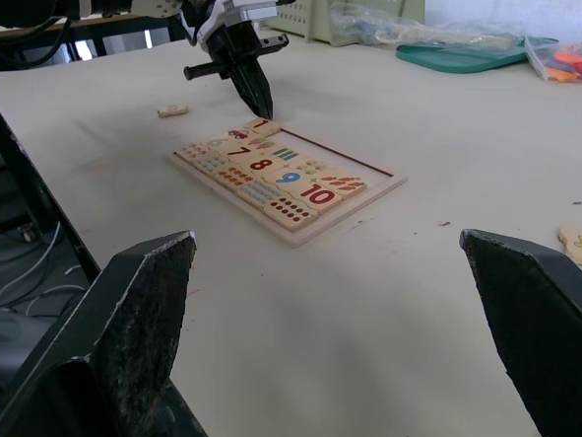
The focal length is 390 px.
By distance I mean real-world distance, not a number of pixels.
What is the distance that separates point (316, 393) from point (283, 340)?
3.3cm

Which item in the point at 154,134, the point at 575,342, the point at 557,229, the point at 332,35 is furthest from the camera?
the point at 332,35

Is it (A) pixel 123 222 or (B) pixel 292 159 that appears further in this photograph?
(B) pixel 292 159

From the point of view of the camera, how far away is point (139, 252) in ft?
0.257

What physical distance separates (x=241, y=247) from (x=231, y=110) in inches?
10.33

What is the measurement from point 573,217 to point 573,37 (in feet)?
2.035

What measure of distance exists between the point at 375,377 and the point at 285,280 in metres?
0.080

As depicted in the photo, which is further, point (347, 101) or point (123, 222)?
point (347, 101)

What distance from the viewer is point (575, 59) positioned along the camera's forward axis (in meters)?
0.526

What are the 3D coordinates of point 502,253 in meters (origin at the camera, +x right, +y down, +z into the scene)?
(0.045, 0.007, 0.082)

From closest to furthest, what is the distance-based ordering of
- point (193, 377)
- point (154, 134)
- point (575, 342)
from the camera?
1. point (575, 342)
2. point (193, 377)
3. point (154, 134)

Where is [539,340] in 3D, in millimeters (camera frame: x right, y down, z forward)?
(45, 22, 69)

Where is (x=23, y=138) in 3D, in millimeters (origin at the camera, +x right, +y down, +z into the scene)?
(-315, -94, 448)

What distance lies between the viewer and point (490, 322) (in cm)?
8.7

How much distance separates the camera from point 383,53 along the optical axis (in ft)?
2.203

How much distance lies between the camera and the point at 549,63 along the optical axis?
53.2 centimetres

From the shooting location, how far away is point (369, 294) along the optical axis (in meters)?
0.223

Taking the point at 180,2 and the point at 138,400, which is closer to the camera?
the point at 138,400

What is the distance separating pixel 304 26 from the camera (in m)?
0.776

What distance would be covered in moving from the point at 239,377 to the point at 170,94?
0.464 metres

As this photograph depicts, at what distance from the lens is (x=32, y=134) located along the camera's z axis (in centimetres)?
45.4

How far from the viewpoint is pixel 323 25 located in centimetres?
72.6

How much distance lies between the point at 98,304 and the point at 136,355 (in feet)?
0.037
